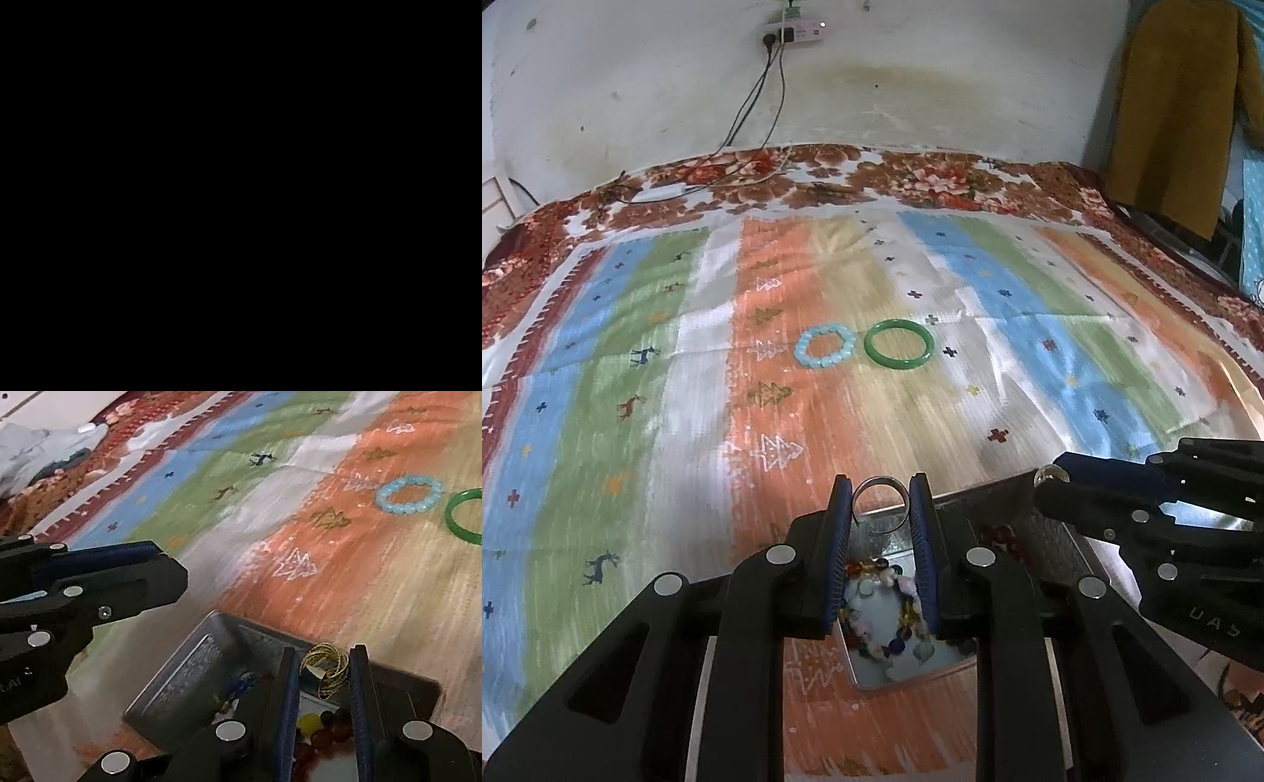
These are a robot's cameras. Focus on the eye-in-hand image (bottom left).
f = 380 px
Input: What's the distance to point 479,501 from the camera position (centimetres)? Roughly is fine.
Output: It's 30 cm away.
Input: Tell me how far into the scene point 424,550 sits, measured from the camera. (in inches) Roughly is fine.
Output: That's 11 in.
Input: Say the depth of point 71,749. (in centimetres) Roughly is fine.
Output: 23 cm, roughly.
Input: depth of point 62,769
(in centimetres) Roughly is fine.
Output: Around 21 cm.
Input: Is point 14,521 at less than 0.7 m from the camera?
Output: Yes
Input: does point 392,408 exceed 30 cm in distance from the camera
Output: Yes
